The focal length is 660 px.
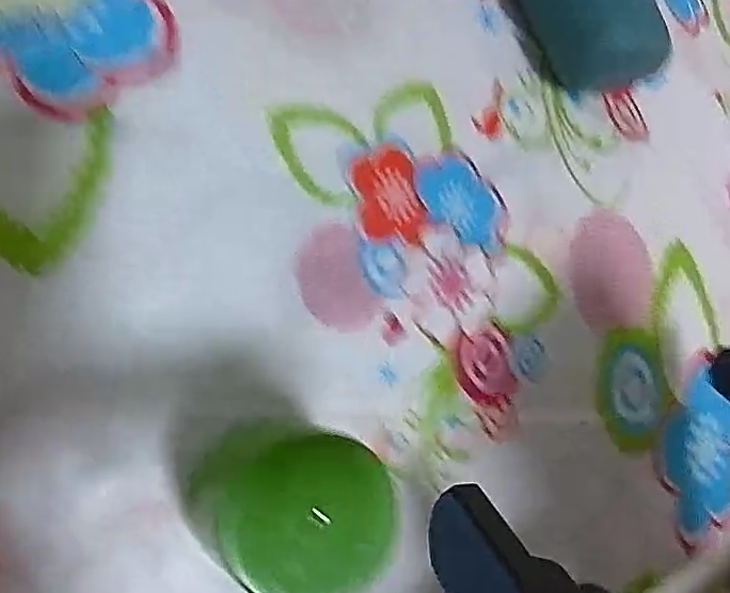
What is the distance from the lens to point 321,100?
0.238m

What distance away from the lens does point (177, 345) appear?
7.90 inches

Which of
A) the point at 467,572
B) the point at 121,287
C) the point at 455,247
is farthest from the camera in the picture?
the point at 455,247

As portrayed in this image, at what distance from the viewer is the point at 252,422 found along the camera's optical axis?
206mm

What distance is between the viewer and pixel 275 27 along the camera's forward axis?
236mm

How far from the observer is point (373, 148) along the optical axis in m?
0.243

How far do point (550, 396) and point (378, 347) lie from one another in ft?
0.262

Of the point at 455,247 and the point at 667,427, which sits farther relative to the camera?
the point at 667,427

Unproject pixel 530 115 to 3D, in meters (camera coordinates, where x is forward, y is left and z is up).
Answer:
(0.281, -0.077, 0.079)

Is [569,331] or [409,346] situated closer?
[409,346]

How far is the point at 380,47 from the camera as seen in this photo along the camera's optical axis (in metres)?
0.254

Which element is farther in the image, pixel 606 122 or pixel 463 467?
pixel 606 122

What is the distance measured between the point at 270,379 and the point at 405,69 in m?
0.136

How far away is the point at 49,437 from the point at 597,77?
0.261 m

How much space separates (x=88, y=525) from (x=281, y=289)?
0.099 m

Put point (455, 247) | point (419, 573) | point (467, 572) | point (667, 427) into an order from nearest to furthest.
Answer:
1. point (467, 572)
2. point (419, 573)
3. point (455, 247)
4. point (667, 427)

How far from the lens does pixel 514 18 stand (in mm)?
291

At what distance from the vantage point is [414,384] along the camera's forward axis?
23.2 centimetres

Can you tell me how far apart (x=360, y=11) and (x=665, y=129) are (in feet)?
0.595

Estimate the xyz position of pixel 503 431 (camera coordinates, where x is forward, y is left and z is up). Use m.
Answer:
(0.245, -0.054, -0.050)

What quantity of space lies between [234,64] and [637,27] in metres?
0.174

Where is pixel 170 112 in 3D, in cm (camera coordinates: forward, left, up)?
(21.3, 6.5, 6.4)

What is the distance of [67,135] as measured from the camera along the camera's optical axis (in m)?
0.197
